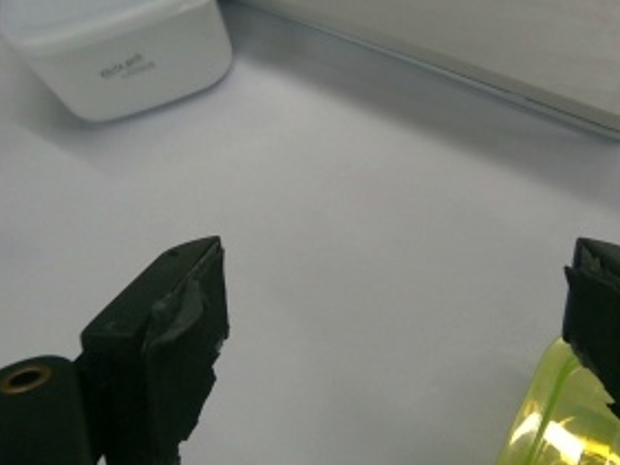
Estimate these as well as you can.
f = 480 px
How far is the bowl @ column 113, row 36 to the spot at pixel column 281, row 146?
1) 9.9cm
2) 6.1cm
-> 1)
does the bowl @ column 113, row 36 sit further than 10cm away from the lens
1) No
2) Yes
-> 2)
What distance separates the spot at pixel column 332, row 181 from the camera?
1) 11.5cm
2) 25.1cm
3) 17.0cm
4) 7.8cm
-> 2)
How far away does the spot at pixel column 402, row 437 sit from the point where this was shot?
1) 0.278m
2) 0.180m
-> 2)
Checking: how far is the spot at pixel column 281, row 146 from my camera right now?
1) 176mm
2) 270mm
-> 2)
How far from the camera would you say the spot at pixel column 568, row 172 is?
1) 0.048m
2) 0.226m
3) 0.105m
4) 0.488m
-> 2)
